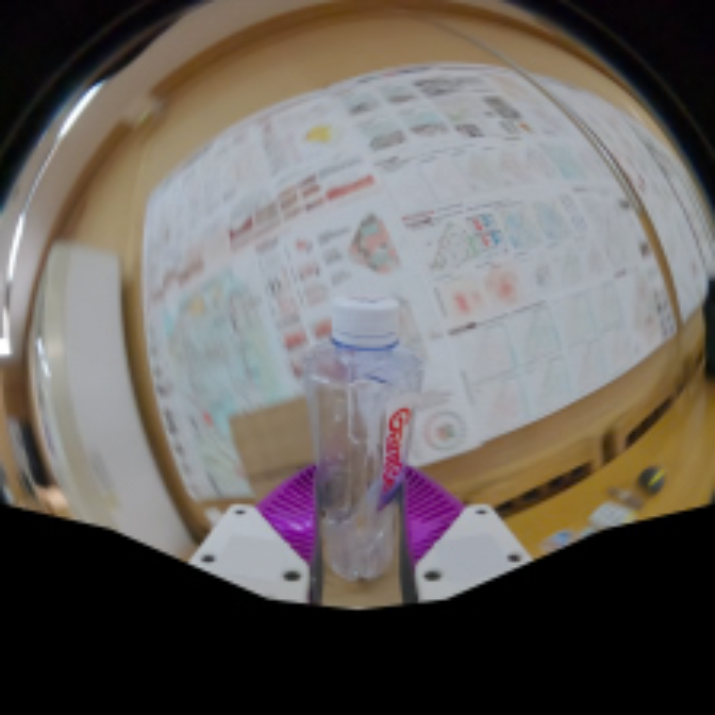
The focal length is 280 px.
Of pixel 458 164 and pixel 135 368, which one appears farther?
pixel 135 368

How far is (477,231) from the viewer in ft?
1.720

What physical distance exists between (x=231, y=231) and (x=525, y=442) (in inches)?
35.75

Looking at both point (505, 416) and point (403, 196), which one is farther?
point (403, 196)

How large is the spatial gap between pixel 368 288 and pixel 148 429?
85.3 centimetres

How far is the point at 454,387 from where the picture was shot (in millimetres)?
534

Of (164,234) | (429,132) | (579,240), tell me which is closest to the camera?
(579,240)

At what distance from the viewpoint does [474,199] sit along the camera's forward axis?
523mm

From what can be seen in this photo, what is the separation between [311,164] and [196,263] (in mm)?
429

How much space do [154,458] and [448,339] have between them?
3.159ft

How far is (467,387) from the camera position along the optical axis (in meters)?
0.530

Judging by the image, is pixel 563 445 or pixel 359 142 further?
pixel 359 142

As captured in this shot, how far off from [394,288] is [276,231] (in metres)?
0.333

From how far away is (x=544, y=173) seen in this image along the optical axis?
47.5 centimetres

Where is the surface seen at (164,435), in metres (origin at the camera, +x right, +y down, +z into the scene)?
(-0.629, 0.258, 0.717)

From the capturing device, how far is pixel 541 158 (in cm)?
47.2

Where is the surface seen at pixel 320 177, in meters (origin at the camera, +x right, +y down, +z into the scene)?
(-0.095, -0.458, 0.603)

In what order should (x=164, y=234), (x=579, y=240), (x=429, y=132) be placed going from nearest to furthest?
(x=579, y=240), (x=429, y=132), (x=164, y=234)

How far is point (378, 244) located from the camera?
0.570 m

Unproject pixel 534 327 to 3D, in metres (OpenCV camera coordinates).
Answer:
(0.372, -0.062, 0.501)

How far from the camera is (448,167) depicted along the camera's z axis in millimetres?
533

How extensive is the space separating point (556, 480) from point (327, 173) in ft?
3.153

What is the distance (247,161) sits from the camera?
2.124 feet
